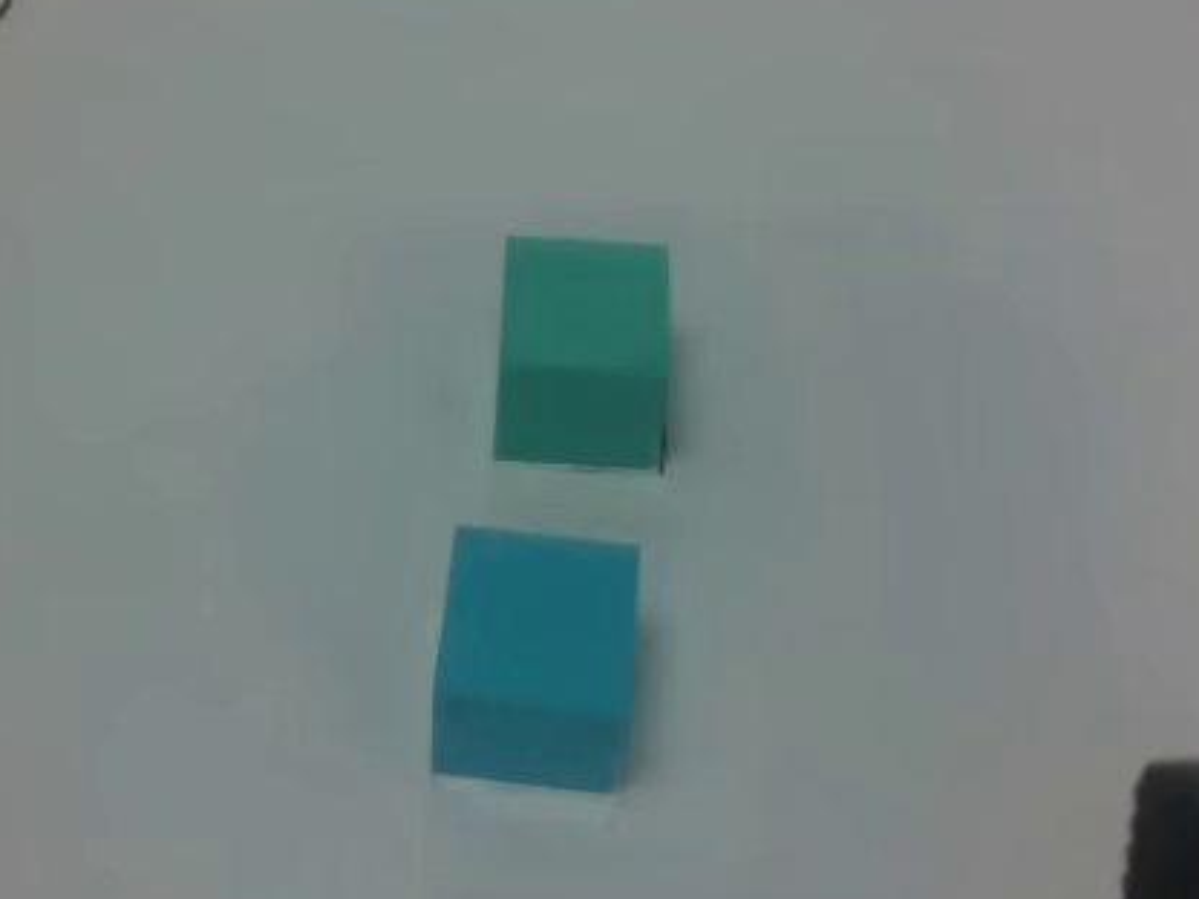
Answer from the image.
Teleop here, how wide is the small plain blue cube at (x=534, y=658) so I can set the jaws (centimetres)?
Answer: 4 cm.
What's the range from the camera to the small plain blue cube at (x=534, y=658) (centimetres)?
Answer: 36 cm.
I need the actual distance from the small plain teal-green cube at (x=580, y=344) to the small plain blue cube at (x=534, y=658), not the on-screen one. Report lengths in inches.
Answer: 3 in.
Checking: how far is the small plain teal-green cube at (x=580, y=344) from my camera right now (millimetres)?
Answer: 410 mm.
